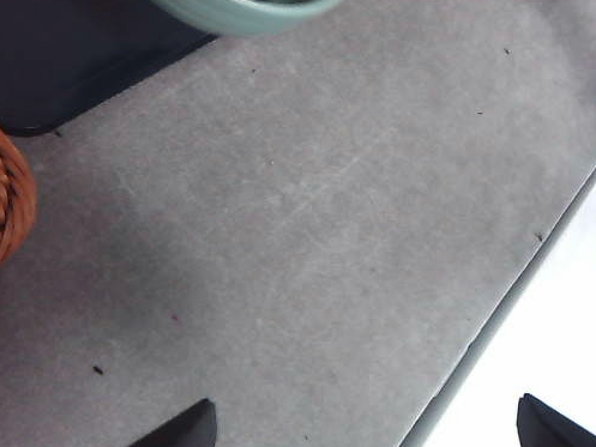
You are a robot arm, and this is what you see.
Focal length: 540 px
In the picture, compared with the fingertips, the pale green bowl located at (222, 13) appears higher.
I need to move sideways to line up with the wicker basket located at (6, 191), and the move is 13.9 centimeters left.
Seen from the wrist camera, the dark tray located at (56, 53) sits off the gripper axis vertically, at 8.3 centimeters up.
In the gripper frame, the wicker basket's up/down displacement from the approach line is 3.0 centimeters up.
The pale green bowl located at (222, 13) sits 17.6 centimeters from the gripper's fingertips.
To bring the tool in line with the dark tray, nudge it left.
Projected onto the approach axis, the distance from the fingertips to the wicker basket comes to 10.2 centimeters.
